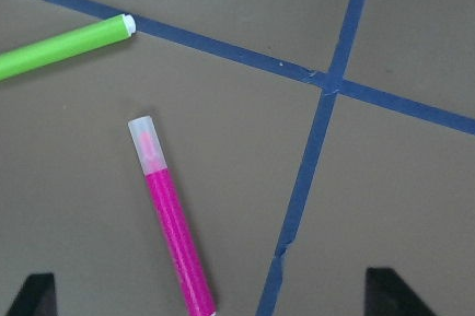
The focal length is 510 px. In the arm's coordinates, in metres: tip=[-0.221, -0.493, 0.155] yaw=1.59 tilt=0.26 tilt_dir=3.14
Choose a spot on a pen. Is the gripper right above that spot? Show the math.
Pen: pixel (171, 215)
Where the gripper would land: (189, 231)
Offset right in the picture ≈ -0.012 m
Offset up in the picture ≈ 0.009 m
Picture right, in the arm's axes = (cos(yaw), sin(yaw)) = (cos(1.59), sin(1.59)) = (-0.019, 1.000)
Picture up, in the arm's axes = (-sin(yaw), cos(yaw)) = (-1.000, -0.019)
Move = offset right * picture right + offset up * picture up = -0.012 * (-0.019, 1.000) + 0.009 * (-1.000, -0.019) = (-0.009, -0.012) m
Target = tip + move = (-0.221, -0.493) + (-0.009, -0.012) = (-0.230, -0.505) m
Length of the move = sqrt((-0.009)^2 + (-0.012)^2) = 0.015 m
Lined up (within 0.02 m)? 0.015 < 0.02, so yes
